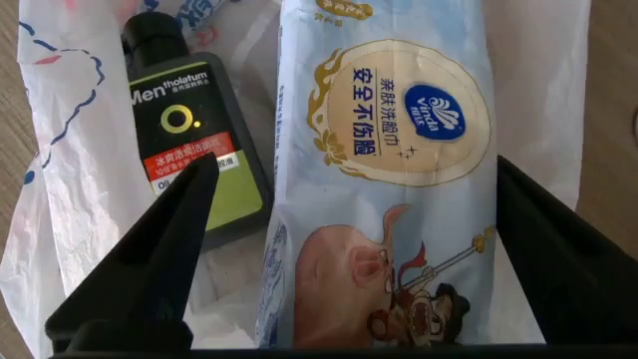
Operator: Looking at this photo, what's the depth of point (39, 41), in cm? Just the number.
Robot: 13.7
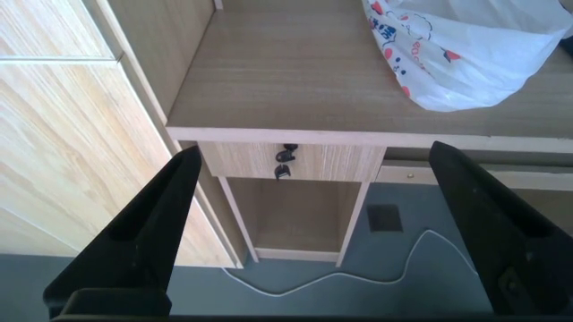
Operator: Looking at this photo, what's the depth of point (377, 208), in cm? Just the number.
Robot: 110.0
